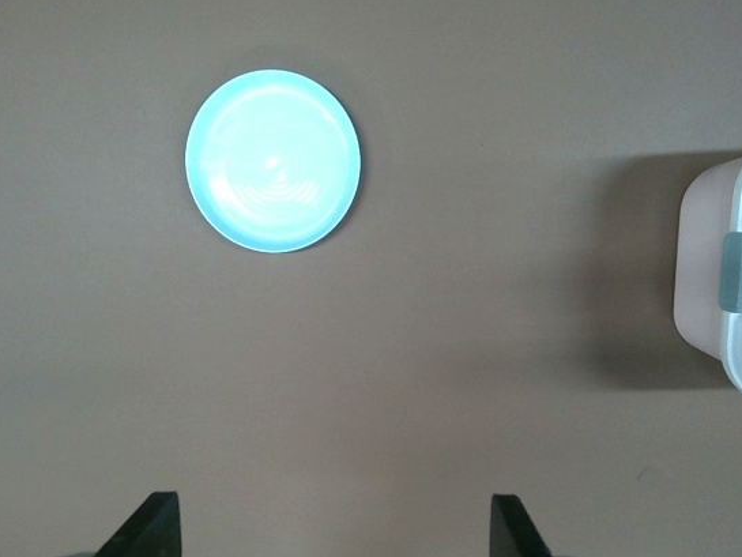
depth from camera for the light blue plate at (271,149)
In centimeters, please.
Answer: 56.0 cm
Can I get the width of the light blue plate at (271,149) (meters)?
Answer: 0.184 m
